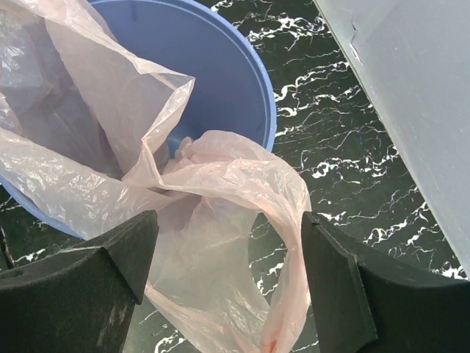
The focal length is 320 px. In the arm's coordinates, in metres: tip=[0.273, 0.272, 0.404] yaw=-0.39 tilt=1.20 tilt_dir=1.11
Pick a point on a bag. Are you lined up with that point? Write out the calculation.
Bag: at (31, 62)
Spot straight below the gripper: (211, 238)
Gap right in the image ≈ -0.153 m
Gap up in the image ≈ 0.150 m
Image right, in the arm's axes = (cos(yaw), sin(yaw)) = (cos(-0.39), sin(-0.39)) = (0.925, -0.380)
Image up, in the arm's axes = (-sin(yaw), cos(yaw)) = (0.380, 0.925)
Move = gap right * image right + gap up * image up = -0.153 * (0.925, -0.380) + 0.150 * (0.380, 0.925) = (-0.085, 0.197) m
Target = tip + move = (0.273, 0.272) + (-0.085, 0.197) = (0.188, 0.469) m
Length of the move = sqrt((-0.085)^2 + 0.197^2) = 0.215 m
Lined up (within 0.02 m)? 0.215 >= 0.02, so no
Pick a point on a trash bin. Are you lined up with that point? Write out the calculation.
Trash bin: at (170, 31)
Spot straight below the gripper: (211, 238)
Gap right in the image ≈ -0.042 m
Gap up in the image ≈ 0.230 m
Image right, in the arm's axes = (cos(yaw), sin(yaw)) = (cos(-0.39), sin(-0.39)) = (0.925, -0.380)
Image up, in the arm's axes = (-sin(yaw), cos(yaw)) = (0.380, 0.925)
Move = gap right * image right + gap up * image up = -0.042 * (0.925, -0.380) + 0.230 * (0.380, 0.925) = (0.049, 0.229) m
Target = tip + move = (0.273, 0.272) + (0.049, 0.229) = (0.322, 0.501) m
Length of the move = sqrt(0.049^2 + 0.229^2) = 0.234 m
Lined up (within 0.02 m)? 0.234 >= 0.02, so no
